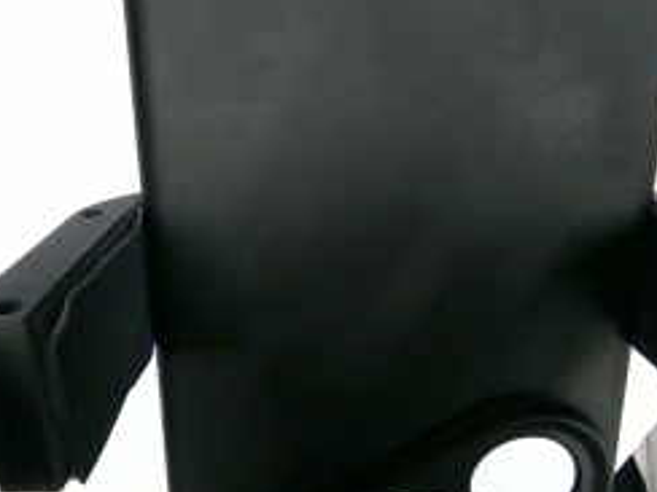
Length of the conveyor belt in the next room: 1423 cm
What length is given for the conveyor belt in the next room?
1423 cm
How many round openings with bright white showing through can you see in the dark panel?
Just one
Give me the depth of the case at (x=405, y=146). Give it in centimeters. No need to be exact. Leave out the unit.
8
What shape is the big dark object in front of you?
It looks like a flat rectangle with straight sides.
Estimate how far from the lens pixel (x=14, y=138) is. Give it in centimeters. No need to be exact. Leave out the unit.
19
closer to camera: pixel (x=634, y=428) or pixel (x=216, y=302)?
pixel (x=216, y=302)
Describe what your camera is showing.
A large, flat black object fills most of the view between dark gripper fingers, against a bright white background.
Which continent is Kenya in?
Africa
